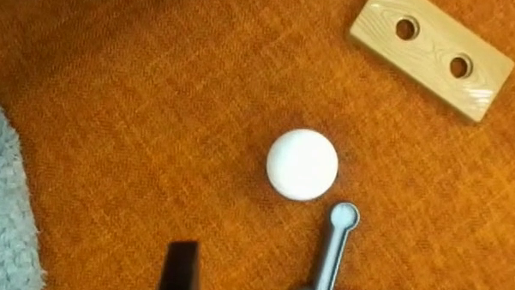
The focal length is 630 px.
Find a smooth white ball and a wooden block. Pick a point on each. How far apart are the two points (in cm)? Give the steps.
Smooth white ball: pixel (301, 166), depth: about 32.8 cm
Wooden block: pixel (407, 30), depth: about 35.5 cm
Offset in the image plane: about 9.9 cm
Depth offset = 35.5 - 32.8 = 2.7 cm
Total distance = sqrt(offset in the image plane^2 + depth offset^2) = sqrt(9.9^2 + 2.7^2) = 10.3 cm
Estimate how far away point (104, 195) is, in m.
0.34
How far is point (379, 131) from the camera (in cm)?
35.5
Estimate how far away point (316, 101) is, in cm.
35.2
